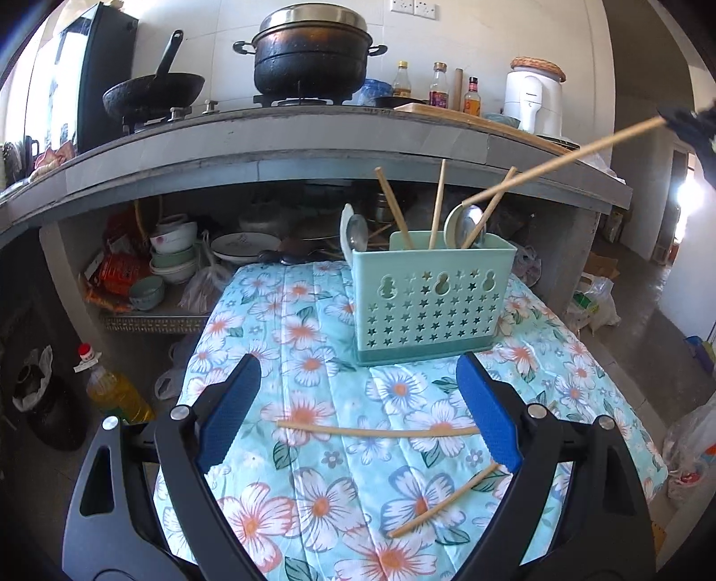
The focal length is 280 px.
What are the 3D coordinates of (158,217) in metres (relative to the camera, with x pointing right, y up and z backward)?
(-0.764, 0.252, -0.814)

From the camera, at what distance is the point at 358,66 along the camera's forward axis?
46.2 centimetres

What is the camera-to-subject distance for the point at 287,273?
1.556 feet

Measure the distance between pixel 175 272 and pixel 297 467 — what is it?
0.645 meters

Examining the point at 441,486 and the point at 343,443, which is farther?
the point at 343,443

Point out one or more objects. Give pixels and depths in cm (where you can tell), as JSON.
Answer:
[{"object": "floral cloth", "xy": [313, 349], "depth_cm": 32.1}, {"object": "oil bottle", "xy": [112, 389]}, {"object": "wok", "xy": [152, 92]}, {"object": "mint-green utensil basket", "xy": [430, 295], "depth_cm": 28.2}, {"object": "chopstick", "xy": [564, 157]}, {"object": "black pot", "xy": [313, 54], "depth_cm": 39.8}]

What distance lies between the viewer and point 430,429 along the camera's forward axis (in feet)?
0.756

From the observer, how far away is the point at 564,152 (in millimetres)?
436

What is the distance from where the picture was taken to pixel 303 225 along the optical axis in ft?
2.385

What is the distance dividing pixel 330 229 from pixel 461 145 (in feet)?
1.331

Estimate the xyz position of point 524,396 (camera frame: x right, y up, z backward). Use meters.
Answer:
(0.187, -0.128, -0.253)

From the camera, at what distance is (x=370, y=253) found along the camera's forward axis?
251 mm

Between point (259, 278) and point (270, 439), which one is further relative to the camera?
point (259, 278)

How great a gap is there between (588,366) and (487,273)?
0.247 m

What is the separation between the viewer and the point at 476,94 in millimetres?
750

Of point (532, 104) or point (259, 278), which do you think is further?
point (532, 104)

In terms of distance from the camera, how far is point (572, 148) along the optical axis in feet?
1.484

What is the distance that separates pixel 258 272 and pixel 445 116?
0.420 meters
